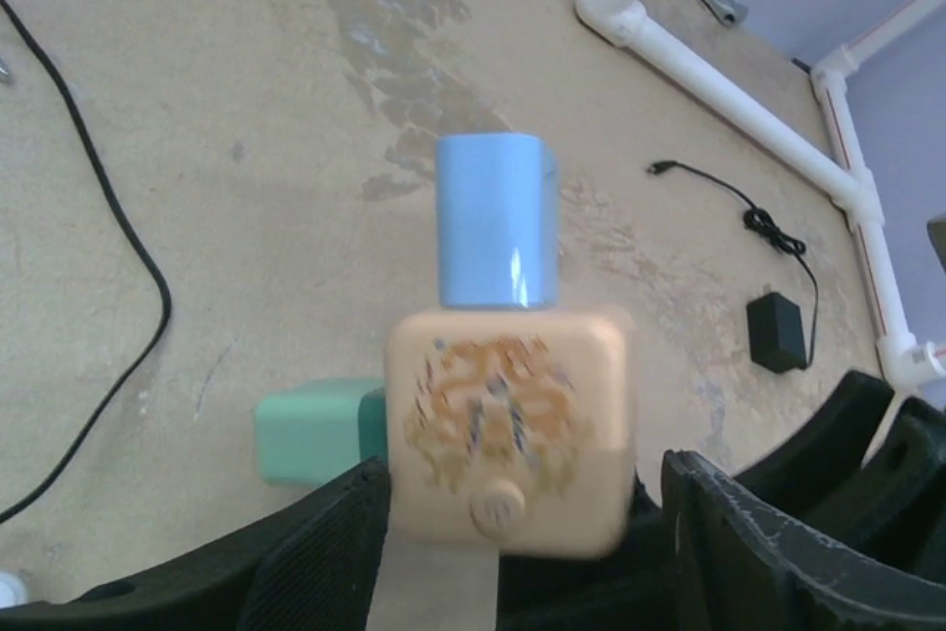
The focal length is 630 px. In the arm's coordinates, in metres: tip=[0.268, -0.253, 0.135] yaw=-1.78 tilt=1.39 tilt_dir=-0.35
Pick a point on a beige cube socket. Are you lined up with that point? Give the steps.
Beige cube socket: pixel (509, 381)
Where the gripper would land, going straight down: (535, 462)
Error right in the picture ~ -0.015 m
Error up in the picture ~ 0.013 m
Picture right, in the arm's axes = (cos(yaw), sin(yaw)) = (cos(-1.78), sin(-1.78)) = (-0.208, -0.978)
Picture up, in the arm's axes = (-sin(yaw), cos(yaw)) = (0.978, -0.208)
Move = error right * picture right + error up * picture up = -0.015 * (-0.208, -0.978) + 0.013 * (0.978, -0.208) = (0.016, 0.012) m
Target = tip + move = (0.268, -0.253) + (0.016, 0.012) = (0.284, -0.241) m
Length of the move = sqrt(0.016**2 + 0.012**2) = 0.02000 m
Lined up (within 0.02 m)? 0.02000 >= 0.02, so no
